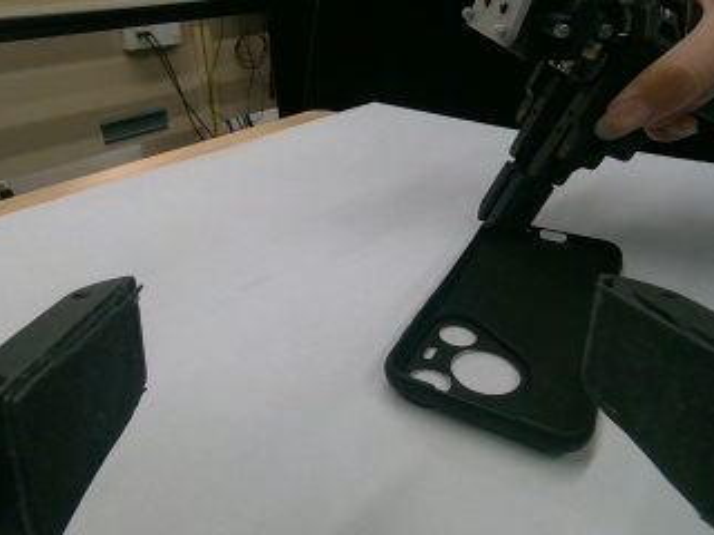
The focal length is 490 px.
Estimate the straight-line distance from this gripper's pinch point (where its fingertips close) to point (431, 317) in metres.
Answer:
0.136

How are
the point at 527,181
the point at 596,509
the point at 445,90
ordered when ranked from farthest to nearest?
1. the point at 445,90
2. the point at 527,181
3. the point at 596,509

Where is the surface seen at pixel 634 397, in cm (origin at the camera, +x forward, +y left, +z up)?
(8.5, -4.6, -2.2)

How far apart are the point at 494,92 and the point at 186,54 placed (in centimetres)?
93.4

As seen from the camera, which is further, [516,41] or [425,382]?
[516,41]

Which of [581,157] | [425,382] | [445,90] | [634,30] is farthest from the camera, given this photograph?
[445,90]

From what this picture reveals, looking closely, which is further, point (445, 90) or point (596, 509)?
point (445, 90)

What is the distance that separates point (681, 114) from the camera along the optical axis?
27.5 centimetres

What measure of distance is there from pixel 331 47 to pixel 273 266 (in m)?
1.267

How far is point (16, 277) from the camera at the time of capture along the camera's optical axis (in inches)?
10.74

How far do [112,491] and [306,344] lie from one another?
3.94 inches

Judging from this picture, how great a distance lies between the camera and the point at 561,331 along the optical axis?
0.775ft

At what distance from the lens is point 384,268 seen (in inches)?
11.28

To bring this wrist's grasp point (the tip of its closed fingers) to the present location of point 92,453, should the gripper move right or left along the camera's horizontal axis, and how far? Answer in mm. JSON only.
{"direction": "left", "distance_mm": 40}

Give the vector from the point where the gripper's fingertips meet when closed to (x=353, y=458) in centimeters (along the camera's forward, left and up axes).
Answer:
(6.1, 0.0, -6.2)

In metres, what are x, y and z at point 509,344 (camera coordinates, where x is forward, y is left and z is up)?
(0.227, -0.069, -0.035)

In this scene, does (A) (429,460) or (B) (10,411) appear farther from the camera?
(A) (429,460)

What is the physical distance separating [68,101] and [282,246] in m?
1.285

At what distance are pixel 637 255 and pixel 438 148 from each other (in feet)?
0.718

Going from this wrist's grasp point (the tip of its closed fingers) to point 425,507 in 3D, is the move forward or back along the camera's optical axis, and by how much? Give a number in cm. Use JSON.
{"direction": "forward", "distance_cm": 4.6}

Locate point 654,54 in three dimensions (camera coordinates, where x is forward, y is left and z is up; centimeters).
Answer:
(23.4, -13.6, 9.8)

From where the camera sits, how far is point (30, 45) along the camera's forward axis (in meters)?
1.142

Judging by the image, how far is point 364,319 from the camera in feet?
0.799

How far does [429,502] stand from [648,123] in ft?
0.664

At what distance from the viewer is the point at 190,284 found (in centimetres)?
26.9

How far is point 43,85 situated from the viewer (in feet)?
3.927

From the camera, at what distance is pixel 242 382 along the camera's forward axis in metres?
0.206
